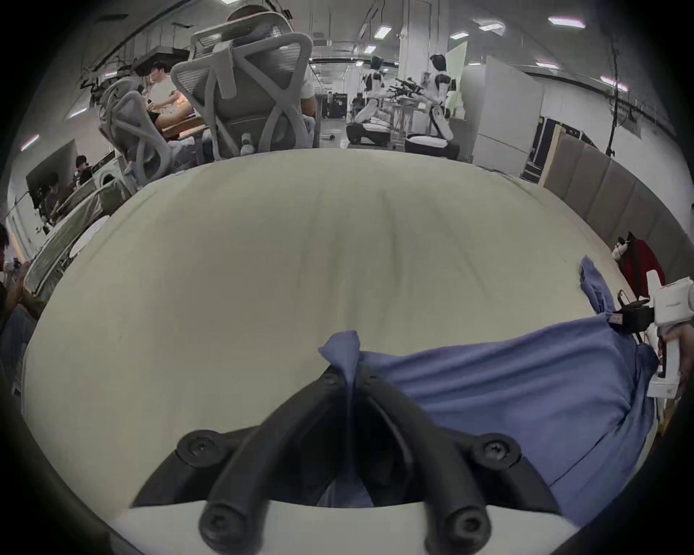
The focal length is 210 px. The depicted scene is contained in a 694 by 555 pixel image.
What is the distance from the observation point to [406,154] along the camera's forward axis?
24.65 inches

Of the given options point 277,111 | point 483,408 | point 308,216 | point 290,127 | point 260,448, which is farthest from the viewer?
point 290,127

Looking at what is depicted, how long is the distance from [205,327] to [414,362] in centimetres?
17.9

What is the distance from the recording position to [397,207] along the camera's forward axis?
1.024 feet

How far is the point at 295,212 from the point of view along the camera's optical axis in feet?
0.97

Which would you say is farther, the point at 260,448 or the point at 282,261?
the point at 282,261

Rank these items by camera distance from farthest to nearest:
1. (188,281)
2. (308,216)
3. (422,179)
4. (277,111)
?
(277,111), (422,179), (308,216), (188,281)

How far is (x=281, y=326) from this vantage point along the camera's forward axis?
0.16 meters

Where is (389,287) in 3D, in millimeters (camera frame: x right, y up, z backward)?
(40, -9, -197)

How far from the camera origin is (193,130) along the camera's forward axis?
30.57 inches

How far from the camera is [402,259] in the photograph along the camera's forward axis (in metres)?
0.23

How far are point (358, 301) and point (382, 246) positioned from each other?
87mm

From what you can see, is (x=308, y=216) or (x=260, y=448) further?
(x=308, y=216)

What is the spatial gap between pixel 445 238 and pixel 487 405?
8.42 inches

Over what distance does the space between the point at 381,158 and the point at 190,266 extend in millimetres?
568

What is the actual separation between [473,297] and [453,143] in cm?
275.2

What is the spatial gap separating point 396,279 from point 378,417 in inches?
5.84

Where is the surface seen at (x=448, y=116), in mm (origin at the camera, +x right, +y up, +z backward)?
(1282, 2069, -1882)

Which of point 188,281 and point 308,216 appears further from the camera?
point 308,216

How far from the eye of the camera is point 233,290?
18.8 centimetres

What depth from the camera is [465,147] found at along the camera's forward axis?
2.25m

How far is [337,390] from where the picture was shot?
0.275ft

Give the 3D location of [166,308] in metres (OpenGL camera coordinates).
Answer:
(-0.198, -0.033, -0.167)
